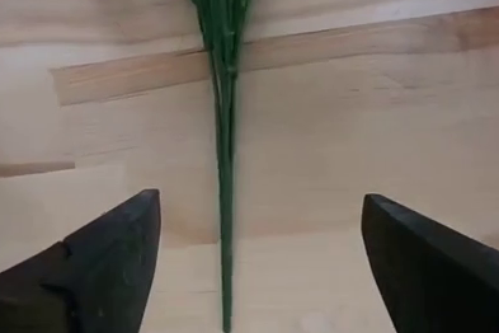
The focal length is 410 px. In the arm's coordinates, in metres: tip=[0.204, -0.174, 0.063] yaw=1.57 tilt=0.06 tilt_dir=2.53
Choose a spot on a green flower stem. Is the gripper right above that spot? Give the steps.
Green flower stem: pixel (225, 164)
Where the gripper would land: (248, 139)
Error right in the picture ≈ -0.010 m
Error up in the picture ≈ -0.011 m
Picture right, in the arm's axes = (cos(yaw), sin(yaw)) = (cos(1.57), sin(1.57)) = (0.001, 1.000)
Picture up, in the arm's axes = (-sin(yaw), cos(yaw)) = (-1.000, 0.001)
Move = error right × picture right + error up × picture up = -0.010 × (0.001, 1.000) + (-0.011) × (-1.000, 0.001) = (0.011, -0.010) m
New position = tip + move = (0.204, -0.174) + (0.011, -0.010) = (0.215, -0.184) m
Length of the move = √(0.011² + (-0.010)²) = 0.015 m
Lined up (within 0.02 m)? 0.015 < 0.02, so yes
